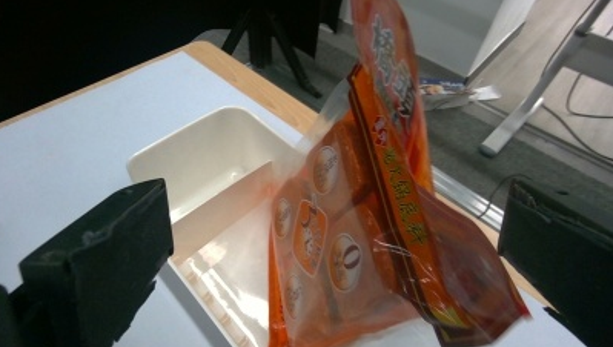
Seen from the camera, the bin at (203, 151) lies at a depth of 34.6 cm.
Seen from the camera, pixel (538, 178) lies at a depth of 126.7 cm.
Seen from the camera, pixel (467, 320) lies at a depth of 14.3 cm.
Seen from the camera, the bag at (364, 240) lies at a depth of 19.4 cm.
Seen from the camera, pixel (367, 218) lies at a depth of 19.7 cm.
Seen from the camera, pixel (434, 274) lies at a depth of 16.0 cm.
